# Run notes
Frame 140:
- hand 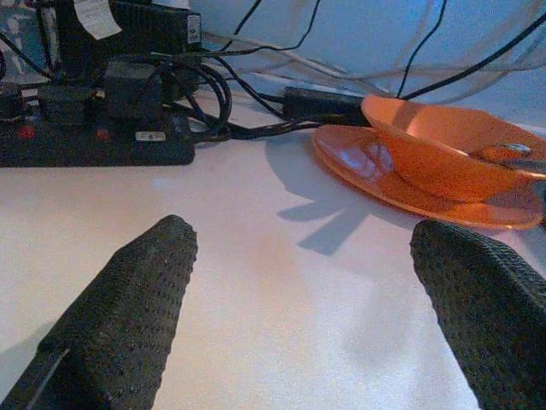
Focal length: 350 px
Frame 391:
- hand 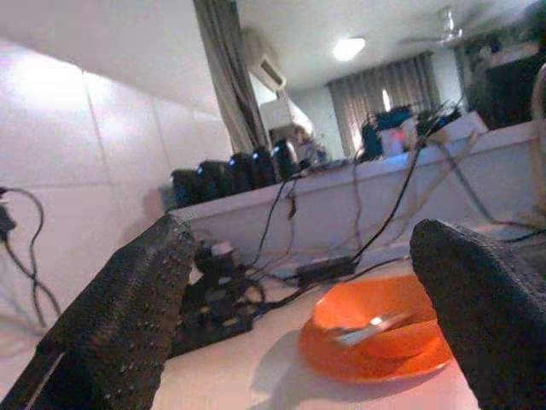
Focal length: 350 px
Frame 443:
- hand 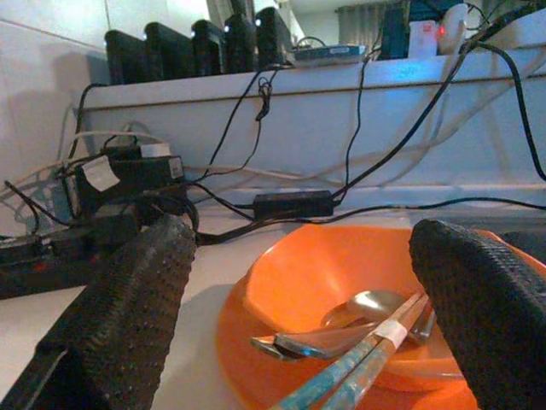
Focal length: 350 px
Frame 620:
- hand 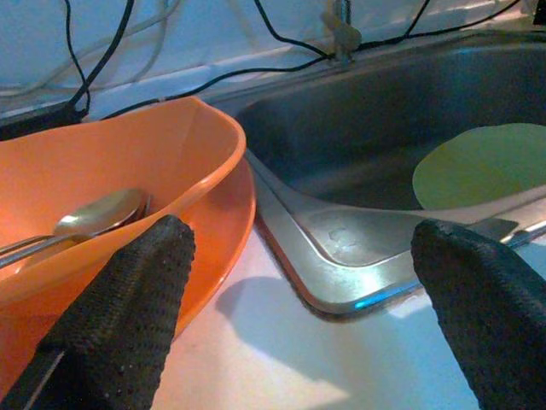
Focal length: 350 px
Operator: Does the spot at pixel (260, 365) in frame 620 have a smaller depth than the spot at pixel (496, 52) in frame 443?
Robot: Yes
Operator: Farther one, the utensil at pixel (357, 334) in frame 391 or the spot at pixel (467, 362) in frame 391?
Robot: utensil at pixel (357, 334) in frame 391
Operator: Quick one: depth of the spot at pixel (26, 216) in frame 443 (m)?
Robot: 0.565
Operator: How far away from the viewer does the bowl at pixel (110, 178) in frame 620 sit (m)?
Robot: 0.234
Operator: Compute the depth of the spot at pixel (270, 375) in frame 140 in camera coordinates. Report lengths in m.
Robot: 0.153
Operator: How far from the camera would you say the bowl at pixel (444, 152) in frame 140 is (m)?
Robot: 0.251
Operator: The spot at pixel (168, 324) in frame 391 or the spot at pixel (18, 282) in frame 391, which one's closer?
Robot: spot at pixel (168, 324) in frame 391
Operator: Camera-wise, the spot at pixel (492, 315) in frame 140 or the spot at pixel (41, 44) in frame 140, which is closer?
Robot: spot at pixel (492, 315) in frame 140
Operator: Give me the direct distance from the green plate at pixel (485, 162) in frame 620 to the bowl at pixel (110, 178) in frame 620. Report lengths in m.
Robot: 0.436
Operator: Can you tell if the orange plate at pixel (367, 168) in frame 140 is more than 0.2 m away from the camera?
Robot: Yes
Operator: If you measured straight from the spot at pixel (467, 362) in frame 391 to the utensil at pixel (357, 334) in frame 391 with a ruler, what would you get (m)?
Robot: 0.277
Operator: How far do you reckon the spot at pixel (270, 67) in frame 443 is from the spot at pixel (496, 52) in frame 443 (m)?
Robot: 0.327
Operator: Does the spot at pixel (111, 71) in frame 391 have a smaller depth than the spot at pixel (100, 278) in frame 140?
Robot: No
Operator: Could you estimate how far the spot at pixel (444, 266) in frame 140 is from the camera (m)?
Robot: 0.083
